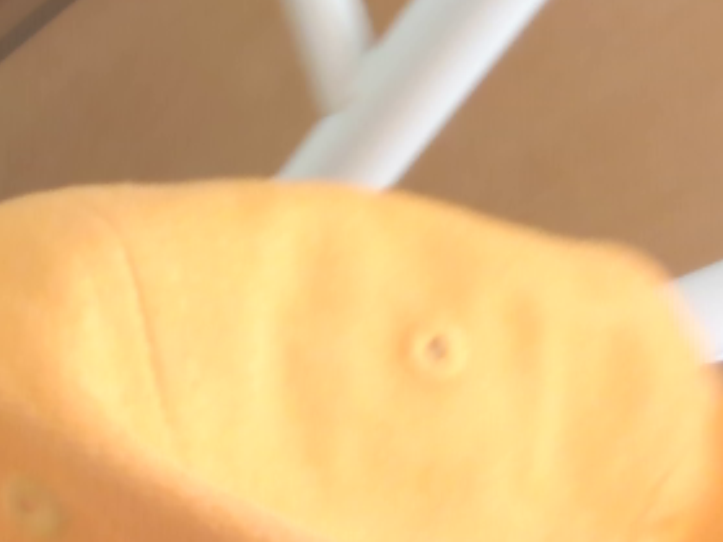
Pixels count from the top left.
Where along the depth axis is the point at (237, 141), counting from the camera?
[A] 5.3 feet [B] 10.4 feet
A
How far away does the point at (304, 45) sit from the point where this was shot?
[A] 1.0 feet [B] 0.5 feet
A
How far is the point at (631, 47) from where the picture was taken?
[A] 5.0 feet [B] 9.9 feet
A
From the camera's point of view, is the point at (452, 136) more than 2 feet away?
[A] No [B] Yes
B
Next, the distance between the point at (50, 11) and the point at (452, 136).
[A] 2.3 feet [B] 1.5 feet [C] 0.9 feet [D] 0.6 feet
B
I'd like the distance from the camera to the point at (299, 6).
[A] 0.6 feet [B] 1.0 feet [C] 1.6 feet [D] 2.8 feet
B
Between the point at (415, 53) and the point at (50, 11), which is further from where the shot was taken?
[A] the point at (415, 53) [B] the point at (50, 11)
B
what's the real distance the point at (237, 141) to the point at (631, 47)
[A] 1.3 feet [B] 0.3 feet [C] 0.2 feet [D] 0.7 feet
A
